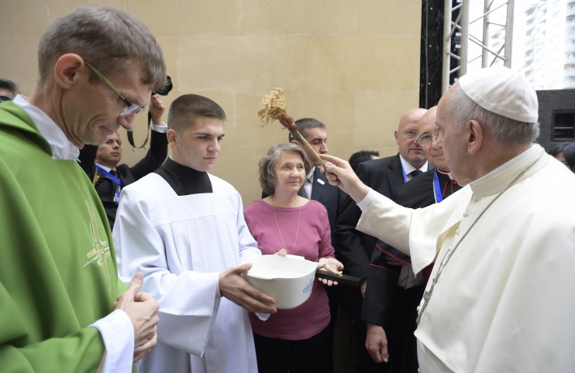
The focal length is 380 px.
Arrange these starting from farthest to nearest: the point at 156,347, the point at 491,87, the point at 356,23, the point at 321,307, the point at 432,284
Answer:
the point at 356,23 → the point at 321,307 → the point at 156,347 → the point at 432,284 → the point at 491,87

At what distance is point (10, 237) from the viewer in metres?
0.95

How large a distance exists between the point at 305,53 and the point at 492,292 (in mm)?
3939

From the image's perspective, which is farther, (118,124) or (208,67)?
(208,67)

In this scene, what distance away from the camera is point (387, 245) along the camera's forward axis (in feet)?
8.40

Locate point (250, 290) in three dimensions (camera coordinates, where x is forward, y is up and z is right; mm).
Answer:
(1942, -534, -188)

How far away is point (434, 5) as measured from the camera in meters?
5.60

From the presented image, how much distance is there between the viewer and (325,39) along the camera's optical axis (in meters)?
4.71

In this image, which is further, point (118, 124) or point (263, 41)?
point (263, 41)

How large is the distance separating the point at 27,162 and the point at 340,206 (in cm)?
283

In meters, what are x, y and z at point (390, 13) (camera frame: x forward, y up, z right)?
(4.66, 2.12, 1.26)

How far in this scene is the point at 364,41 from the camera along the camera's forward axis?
4.70 meters

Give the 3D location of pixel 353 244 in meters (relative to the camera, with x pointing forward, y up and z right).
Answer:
(3.18, -0.48, 0.55)

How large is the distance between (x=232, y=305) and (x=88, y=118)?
149 centimetres

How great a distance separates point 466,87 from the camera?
1615mm

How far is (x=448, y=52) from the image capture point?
16.8ft

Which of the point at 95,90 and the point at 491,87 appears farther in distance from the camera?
the point at 491,87

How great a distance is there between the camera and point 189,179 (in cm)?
238

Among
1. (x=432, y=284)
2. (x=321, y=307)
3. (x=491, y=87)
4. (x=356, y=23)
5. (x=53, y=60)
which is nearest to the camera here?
(x=53, y=60)

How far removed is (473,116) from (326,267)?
123 centimetres

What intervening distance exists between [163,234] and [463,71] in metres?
4.53

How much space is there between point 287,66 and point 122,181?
2.41 m

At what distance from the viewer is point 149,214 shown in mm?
2144
